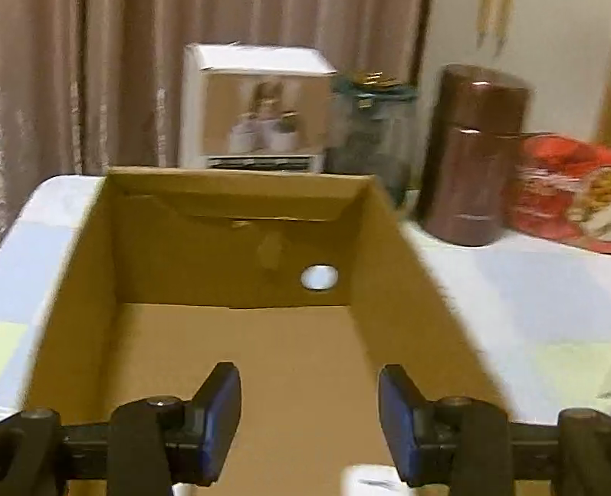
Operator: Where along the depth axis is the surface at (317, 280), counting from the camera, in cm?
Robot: 50.7 centimeters
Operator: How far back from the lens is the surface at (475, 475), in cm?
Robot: 7.6 centimeters
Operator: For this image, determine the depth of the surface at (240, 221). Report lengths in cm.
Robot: 46.0 centimeters
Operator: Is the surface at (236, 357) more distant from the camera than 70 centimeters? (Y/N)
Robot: N
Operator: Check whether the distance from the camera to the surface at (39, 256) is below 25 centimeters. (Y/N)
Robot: N
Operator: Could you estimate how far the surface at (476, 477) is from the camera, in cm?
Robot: 7.6 centimeters
